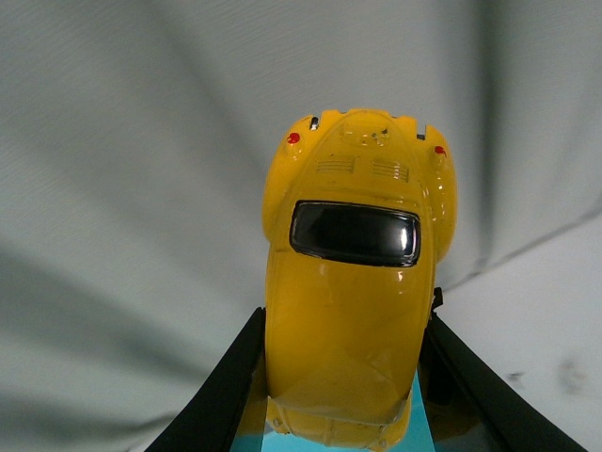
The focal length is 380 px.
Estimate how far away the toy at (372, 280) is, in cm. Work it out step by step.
True size: about 3.5 cm
Edge pixels: (267, 268), (432, 287)
Apparent size = sqrt((432 - 267)^2 + (287 - 268)^2) = 166 px
Distance from the camera = focal length * true size / apparent size = 380 * 3.5 / 166 = 8.0 cm
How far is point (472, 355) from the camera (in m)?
0.076
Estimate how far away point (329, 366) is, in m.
0.078
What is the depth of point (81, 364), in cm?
28.2
